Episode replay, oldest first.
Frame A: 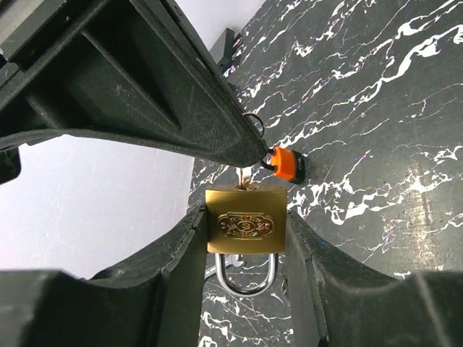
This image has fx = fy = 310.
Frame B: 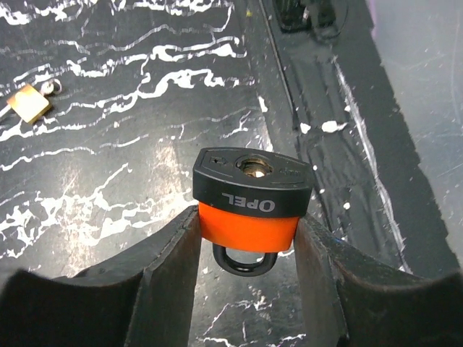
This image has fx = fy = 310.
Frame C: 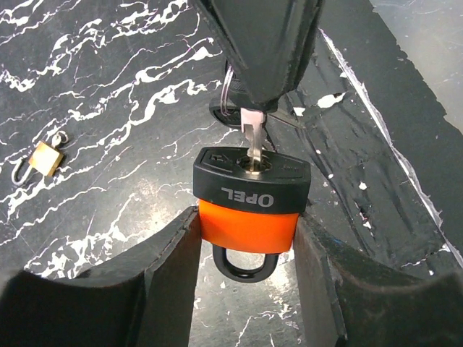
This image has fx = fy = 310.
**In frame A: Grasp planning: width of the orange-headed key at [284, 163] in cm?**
roughly 4.9 cm

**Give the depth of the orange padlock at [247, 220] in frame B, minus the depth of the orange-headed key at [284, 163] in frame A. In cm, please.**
-29.4 cm

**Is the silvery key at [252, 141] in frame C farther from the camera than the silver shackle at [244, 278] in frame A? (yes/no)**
no

